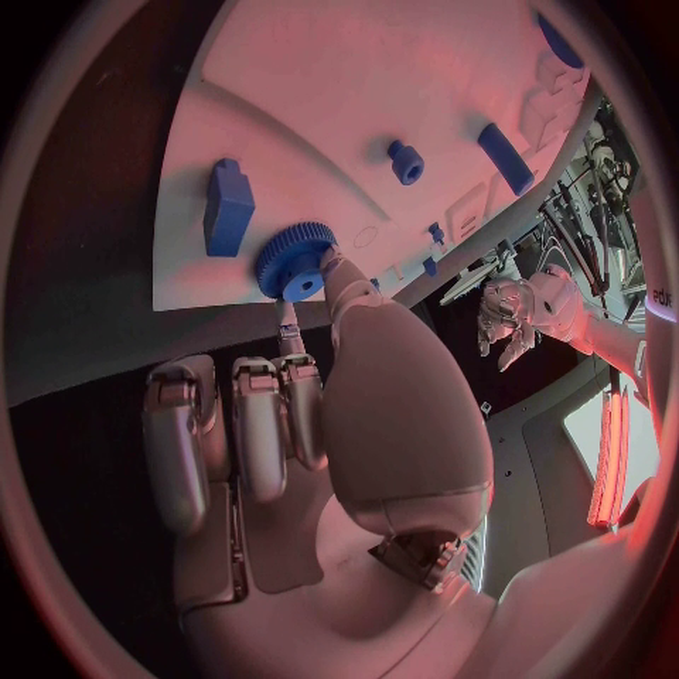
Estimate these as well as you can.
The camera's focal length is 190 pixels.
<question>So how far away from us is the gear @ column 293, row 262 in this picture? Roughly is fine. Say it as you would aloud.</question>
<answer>eleven centimetres</answer>
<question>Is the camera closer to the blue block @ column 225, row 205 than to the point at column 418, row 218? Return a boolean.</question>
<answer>true</answer>
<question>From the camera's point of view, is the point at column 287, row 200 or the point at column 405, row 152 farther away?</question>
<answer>the point at column 287, row 200</answer>
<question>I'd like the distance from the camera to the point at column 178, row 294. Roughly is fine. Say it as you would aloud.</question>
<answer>ten centimetres</answer>
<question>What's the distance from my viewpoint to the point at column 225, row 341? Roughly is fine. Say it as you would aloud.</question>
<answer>twenty centimetres</answer>
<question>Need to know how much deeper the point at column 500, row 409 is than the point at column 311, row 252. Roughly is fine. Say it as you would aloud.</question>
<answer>two hundred five centimetres</answer>
